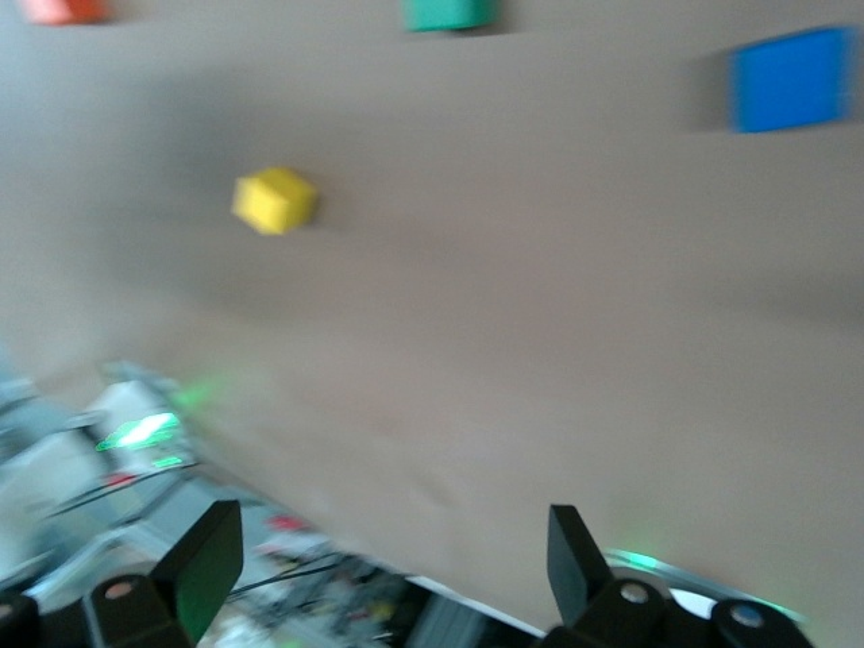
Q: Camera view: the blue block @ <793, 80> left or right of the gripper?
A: Right, I think.
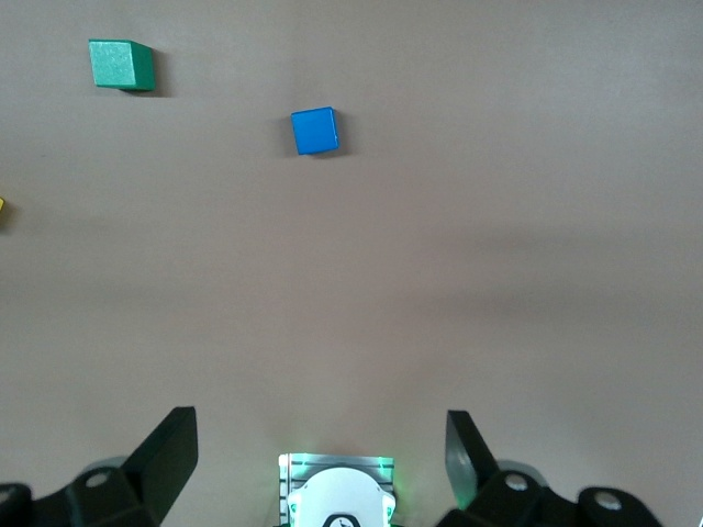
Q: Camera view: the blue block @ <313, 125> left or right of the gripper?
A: Left, I think.
